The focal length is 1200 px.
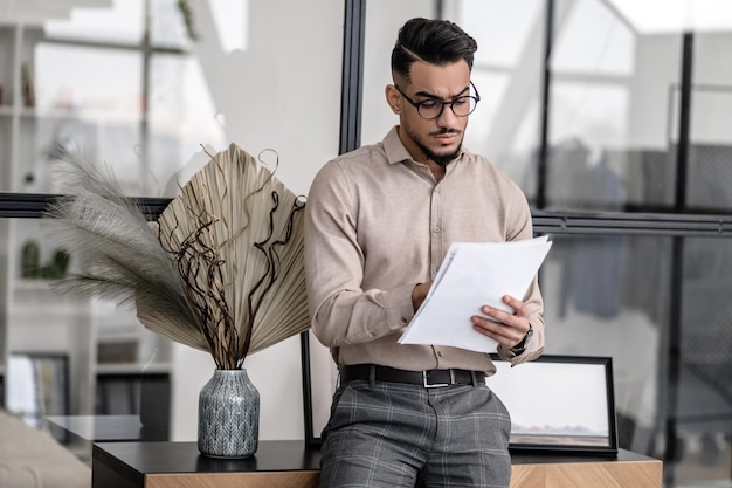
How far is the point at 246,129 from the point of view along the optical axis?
10.7ft

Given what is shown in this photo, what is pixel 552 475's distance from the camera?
294 centimetres

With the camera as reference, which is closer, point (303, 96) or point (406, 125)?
point (406, 125)

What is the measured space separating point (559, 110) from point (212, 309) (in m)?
1.42

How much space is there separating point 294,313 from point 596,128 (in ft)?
4.34

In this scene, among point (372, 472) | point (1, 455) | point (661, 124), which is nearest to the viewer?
point (372, 472)

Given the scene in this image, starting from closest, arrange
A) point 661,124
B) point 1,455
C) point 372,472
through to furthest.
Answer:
point 372,472 → point 1,455 → point 661,124

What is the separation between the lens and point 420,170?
8.92 ft

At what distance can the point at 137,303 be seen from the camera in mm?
2949

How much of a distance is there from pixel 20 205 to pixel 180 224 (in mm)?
430

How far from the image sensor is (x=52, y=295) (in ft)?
10.2

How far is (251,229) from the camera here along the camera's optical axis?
297 cm

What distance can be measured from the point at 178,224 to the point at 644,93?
5.40 feet

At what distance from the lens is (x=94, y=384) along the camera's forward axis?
3180mm

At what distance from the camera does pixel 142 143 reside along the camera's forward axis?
317cm

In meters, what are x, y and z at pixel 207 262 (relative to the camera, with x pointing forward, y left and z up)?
(2.89, 0.38, -0.05)

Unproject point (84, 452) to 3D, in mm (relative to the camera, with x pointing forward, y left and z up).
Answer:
(3180, 745, -551)

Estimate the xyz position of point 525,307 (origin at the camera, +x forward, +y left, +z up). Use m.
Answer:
(2.44, -0.32, -0.13)

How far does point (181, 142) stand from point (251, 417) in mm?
804

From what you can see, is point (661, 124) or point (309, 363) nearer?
point (309, 363)

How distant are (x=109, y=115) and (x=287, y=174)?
1.65 feet

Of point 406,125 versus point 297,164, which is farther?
point 297,164

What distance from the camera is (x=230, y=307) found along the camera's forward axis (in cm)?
292
